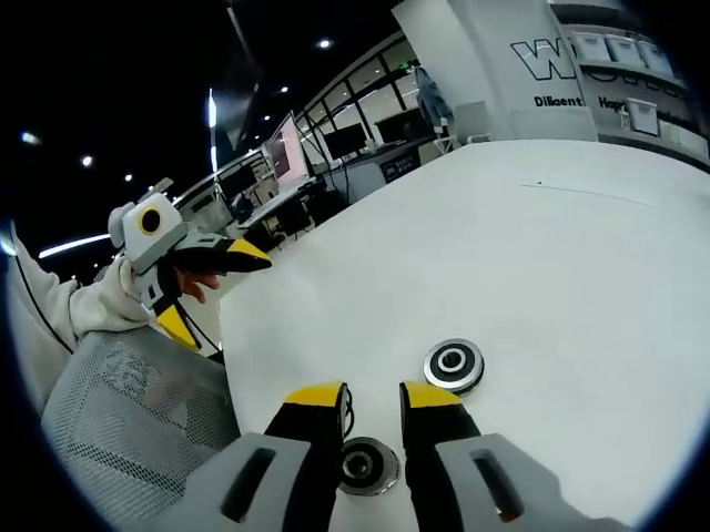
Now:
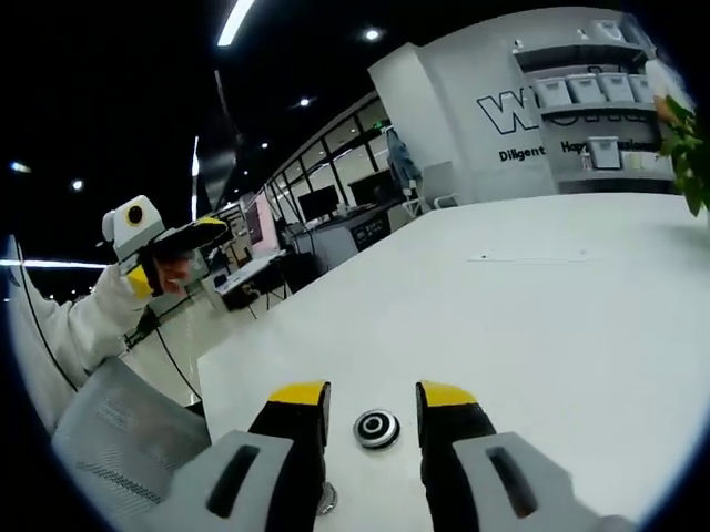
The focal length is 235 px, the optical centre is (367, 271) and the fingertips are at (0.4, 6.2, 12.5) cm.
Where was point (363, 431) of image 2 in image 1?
[438, 369]
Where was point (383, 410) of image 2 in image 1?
[465, 341]
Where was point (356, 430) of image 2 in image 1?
[428, 367]
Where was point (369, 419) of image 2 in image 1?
[447, 352]
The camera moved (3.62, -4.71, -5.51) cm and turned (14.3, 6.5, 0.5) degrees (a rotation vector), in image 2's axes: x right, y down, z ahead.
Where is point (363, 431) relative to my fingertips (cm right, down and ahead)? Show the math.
Same point in image 1: (438, 369)
Lens distortion: too large to triangulate
Depth by eye ≈ 17.9 cm
Right of the camera ≈ -0.4 cm
Down from the camera ≈ 14.6 cm
Offset = (right, down, depth) - fingertips = (-0.4, 14.6, 17.9) - (0.4, 6.2, 12.5) = (-0.8, 8.4, 5.4) cm
Would the fingertips close on that exact spot? no
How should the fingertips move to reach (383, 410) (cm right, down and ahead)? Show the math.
Same point in image 1: (465, 341)
Lens distortion: too large to triangulate
Depth by eye ≈ 19.8 cm
Right of the camera ≈ 1.6 cm
Down from the camera ≈ 13.4 cm
Offset = (right, down, depth) - fingertips = (1.6, 13.4, 19.8) - (0.4, 6.2, 12.5) = (1.2, 7.2, 7.3) cm
Would the fingertips close on that exact spot? no
